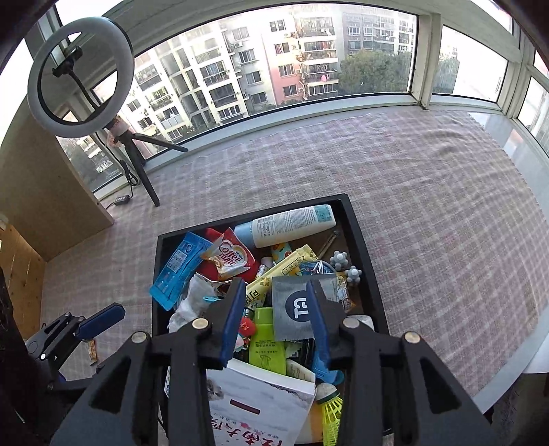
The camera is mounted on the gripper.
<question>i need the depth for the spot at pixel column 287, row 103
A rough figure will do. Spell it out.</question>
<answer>forty-five centimetres</answer>
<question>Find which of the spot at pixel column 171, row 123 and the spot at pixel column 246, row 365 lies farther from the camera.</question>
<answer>the spot at pixel column 171, row 123</answer>
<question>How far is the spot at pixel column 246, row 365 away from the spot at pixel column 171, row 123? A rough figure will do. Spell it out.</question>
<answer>fifty-five centimetres</answer>
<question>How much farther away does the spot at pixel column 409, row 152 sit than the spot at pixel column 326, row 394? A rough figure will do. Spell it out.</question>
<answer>twenty centimetres</answer>
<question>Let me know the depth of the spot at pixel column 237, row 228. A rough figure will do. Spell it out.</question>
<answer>twenty-nine centimetres</answer>
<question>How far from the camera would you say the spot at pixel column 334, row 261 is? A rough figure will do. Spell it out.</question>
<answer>twenty-five centimetres</answer>
